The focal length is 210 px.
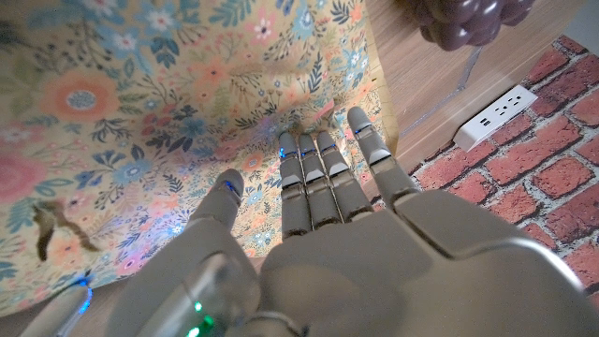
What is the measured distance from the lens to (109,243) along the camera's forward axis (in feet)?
0.468

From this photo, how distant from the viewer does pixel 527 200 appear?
454 millimetres

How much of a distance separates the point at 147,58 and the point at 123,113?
0.028 m

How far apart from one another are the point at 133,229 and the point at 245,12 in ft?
0.478

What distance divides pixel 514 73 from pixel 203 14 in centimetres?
54.7

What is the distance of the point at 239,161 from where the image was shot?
0.485ft

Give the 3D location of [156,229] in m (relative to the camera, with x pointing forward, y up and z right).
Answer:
(0.154, -0.038, -0.102)

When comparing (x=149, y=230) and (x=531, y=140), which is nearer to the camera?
(x=149, y=230)

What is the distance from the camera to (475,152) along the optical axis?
1.684 feet

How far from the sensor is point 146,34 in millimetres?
81

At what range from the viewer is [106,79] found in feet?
0.278

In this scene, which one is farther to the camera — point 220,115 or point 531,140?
point 531,140

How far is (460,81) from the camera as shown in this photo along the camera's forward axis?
0.956 feet

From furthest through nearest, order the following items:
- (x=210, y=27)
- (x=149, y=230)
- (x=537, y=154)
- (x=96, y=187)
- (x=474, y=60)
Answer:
(x=537, y=154), (x=474, y=60), (x=149, y=230), (x=96, y=187), (x=210, y=27)

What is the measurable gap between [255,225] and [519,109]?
22.90 inches

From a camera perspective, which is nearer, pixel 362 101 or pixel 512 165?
pixel 362 101

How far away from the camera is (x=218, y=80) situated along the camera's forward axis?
10.5 centimetres

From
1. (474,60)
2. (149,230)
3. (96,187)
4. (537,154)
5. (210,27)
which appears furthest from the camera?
(537,154)

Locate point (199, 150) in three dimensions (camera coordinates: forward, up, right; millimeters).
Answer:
(128, 13, -58)

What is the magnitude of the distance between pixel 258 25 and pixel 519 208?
639mm

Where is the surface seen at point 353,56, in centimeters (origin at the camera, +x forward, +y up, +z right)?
(13.3, 6.9, 3.7)

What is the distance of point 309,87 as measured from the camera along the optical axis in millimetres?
132

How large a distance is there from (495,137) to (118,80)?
2.298ft
